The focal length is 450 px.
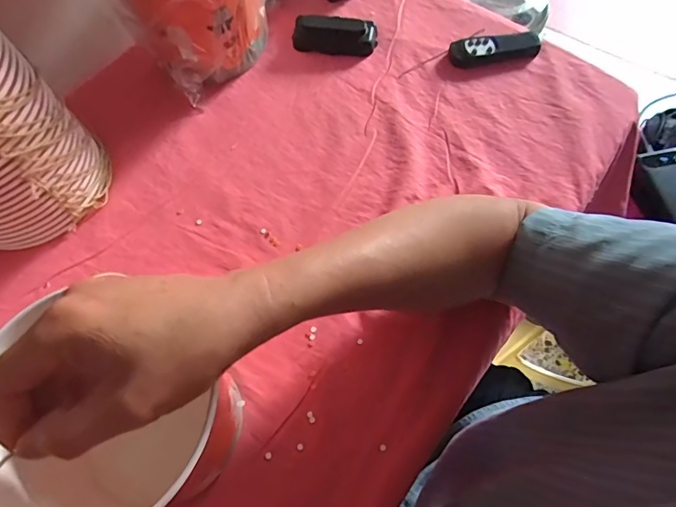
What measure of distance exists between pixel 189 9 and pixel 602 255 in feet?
1.507

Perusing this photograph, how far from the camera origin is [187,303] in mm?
242

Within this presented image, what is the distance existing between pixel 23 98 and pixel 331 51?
35.5cm

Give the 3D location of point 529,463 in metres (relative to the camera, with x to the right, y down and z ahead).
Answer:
(0.147, 0.161, 0.341)

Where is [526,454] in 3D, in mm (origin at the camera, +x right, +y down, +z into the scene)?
(148, 158, 349)

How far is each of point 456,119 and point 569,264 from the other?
11.21 inches

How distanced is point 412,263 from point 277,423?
19.5cm

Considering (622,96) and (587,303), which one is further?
(622,96)

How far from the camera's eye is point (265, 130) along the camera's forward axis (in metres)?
0.542

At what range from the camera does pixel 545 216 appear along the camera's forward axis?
0.350 m

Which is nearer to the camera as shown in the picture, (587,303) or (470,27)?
(587,303)

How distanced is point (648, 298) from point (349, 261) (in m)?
0.184

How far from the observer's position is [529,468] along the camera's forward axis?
338 mm

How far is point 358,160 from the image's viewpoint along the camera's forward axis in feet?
1.694

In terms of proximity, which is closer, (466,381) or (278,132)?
(466,381)

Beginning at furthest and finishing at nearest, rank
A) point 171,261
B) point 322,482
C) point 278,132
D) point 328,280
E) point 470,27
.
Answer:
point 470,27 → point 278,132 → point 171,261 → point 322,482 → point 328,280

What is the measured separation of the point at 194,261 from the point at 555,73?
0.496 metres

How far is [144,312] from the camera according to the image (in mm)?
230

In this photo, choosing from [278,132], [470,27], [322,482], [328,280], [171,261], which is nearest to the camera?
[328,280]

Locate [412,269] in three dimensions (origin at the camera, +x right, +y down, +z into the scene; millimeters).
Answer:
(54, 11, 324)

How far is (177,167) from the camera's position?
1.747 ft

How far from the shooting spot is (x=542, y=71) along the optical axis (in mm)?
568

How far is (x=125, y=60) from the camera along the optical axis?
0.601 m
